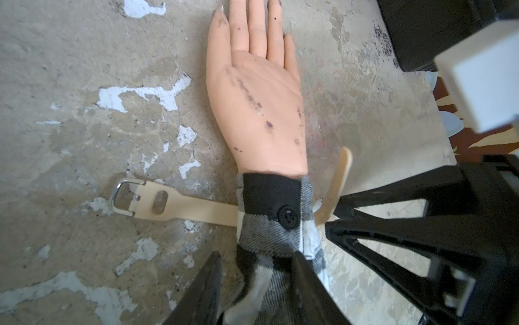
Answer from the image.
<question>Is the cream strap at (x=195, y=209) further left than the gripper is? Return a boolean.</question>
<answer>True</answer>
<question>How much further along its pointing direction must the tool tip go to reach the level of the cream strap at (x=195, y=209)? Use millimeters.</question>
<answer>Approximately 39 millimeters.</answer>
